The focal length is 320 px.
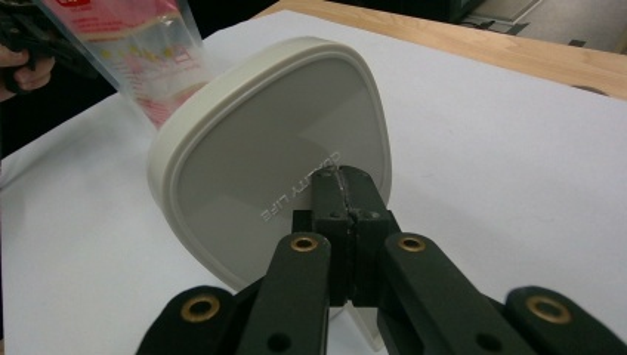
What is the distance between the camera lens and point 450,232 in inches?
8.93

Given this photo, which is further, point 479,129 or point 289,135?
point 479,129

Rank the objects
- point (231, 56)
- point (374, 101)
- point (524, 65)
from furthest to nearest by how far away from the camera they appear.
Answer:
point (231, 56) > point (524, 65) > point (374, 101)

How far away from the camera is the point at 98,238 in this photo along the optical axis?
1.042 feet

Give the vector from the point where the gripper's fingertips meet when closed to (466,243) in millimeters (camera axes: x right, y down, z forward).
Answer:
(96, 39, 106)

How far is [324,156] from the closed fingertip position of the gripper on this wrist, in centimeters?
1.5

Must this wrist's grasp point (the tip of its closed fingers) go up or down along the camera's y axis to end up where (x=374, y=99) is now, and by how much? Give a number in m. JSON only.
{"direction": "up", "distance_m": 0.035}

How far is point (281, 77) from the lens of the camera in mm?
87

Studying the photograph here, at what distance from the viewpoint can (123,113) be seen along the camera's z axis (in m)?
0.464

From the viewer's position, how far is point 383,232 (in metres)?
0.080

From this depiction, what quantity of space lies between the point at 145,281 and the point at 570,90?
0.402 m

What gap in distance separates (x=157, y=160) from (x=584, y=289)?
0.232 metres

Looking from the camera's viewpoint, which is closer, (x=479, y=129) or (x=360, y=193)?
(x=360, y=193)

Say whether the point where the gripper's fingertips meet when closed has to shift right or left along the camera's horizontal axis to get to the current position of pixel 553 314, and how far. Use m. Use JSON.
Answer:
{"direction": "right", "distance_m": 0.031}

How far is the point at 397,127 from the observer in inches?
12.09

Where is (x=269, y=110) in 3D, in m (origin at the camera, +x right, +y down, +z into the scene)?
(-0.012, -0.019, 0.090)

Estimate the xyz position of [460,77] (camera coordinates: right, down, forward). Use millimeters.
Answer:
(152, -102, 329)

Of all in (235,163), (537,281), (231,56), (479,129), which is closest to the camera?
(235,163)

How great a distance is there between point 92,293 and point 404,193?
0.280 metres

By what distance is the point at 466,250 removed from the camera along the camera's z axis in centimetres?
21.6

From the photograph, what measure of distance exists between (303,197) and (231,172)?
36 mm

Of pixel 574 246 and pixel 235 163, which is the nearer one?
pixel 235 163

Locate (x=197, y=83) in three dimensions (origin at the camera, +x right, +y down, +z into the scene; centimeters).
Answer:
(-11.3, -9.2, 31.5)

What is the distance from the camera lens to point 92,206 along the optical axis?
0.351m

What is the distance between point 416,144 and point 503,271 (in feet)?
0.418

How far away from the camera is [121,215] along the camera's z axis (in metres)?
0.330

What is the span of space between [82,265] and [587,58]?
537mm
